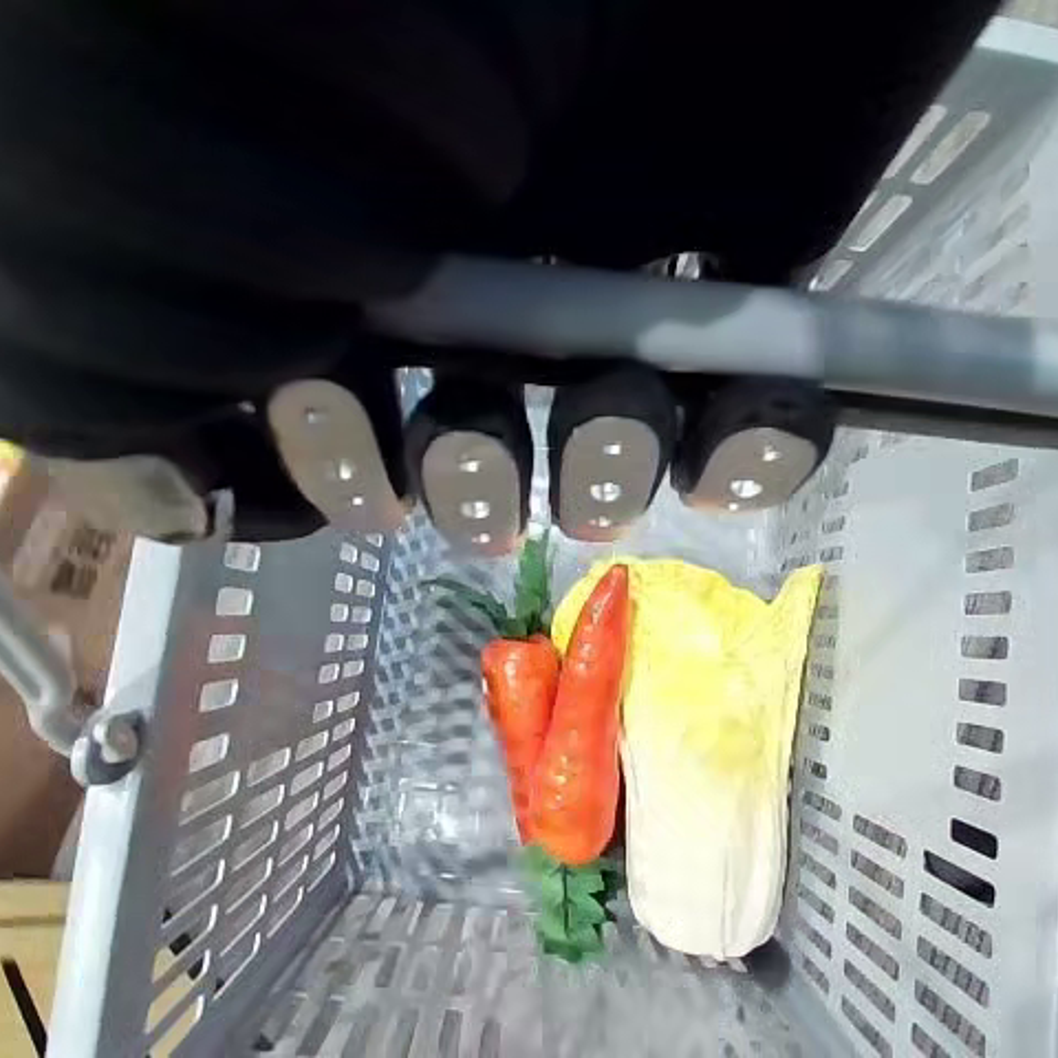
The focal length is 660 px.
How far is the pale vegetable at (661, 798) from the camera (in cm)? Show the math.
Physical span ≈ 16.1 cm
Endpoints: (646, 925), (691, 564)
Apparent span = √((691 − 646)² + (925 − 564)²) = 364 px
Distance = focal length × physical span / apparent span = 660 × 16.1 / 364 = 29.2 cm
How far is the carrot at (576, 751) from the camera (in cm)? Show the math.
Physical span ≈ 11.6 cm
Endpoints: (570, 865), (585, 605)
Apparent span = √((585 − 570)² + (865 − 605)²) = 260 px
Distance = focal length × physical span / apparent span = 660 × 11.6 / 260 = 29.4 cm
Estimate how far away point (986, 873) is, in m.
0.178
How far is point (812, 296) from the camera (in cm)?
7.1
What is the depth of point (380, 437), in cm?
7.8
